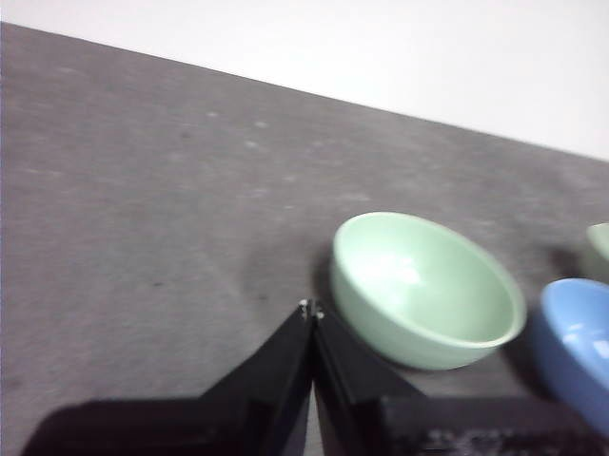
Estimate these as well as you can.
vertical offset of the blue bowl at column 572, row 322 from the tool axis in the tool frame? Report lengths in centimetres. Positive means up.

-12.9

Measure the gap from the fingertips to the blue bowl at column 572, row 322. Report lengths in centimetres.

32.0

